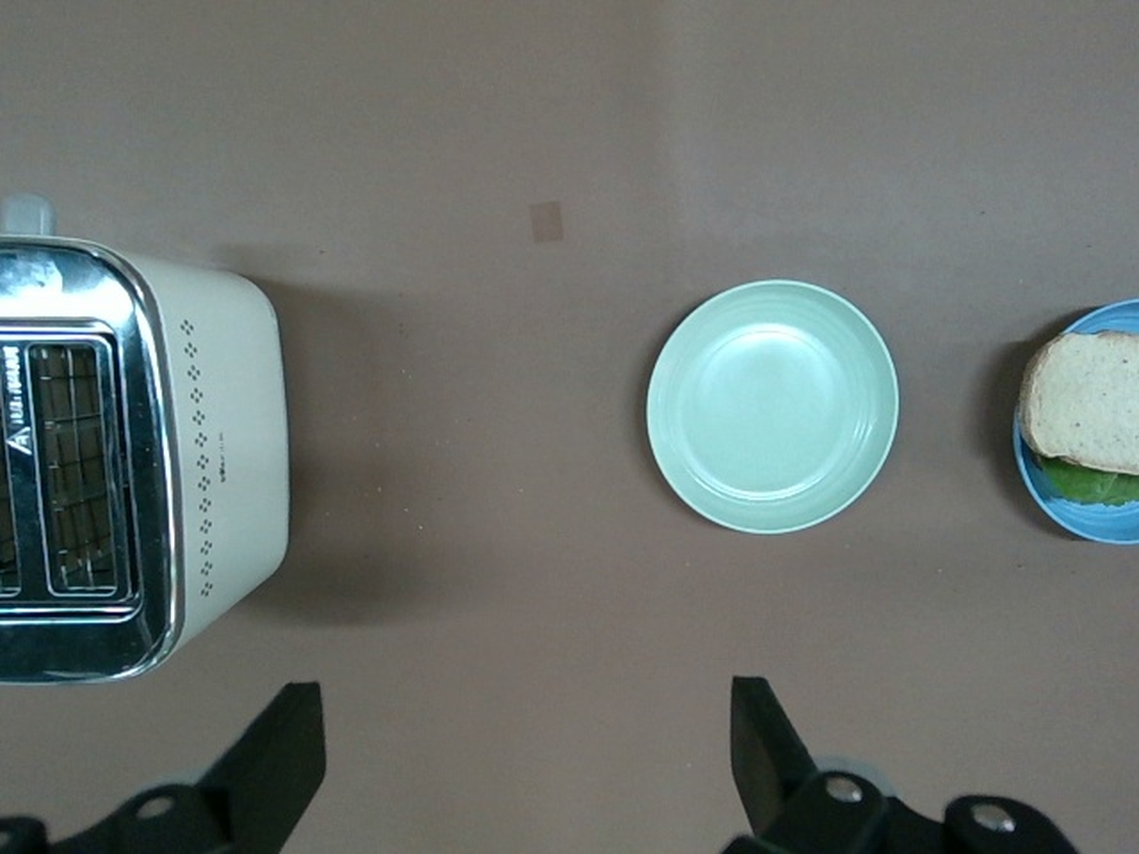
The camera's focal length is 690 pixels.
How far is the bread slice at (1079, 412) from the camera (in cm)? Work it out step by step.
Real size ≈ 9.8 cm
Edge pixels: (1079, 335), (1079, 465)
Size in pixels = 465 - 335 = 130 px
Distance from the camera = focal length × real size / size in pixels = 690 × 9.8 / 130 = 52.0 cm
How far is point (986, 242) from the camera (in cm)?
54.8
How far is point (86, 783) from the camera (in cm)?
58.5
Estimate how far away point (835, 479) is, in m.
0.56
